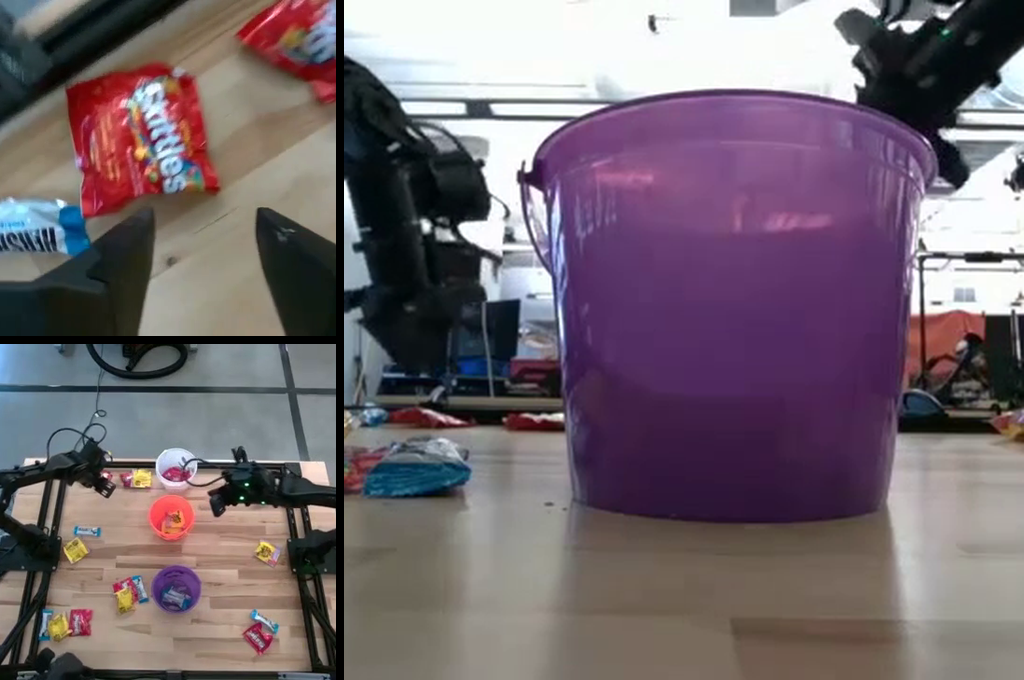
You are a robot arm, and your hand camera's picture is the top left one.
Query: I'm about to grab the red candy packet near (x=139, y=135). How wide is it in cm?
Result: 6.8 centimetres
Query: the depth at the red candy packet near (x=139, y=135) in cm?
Result: 15.2 centimetres
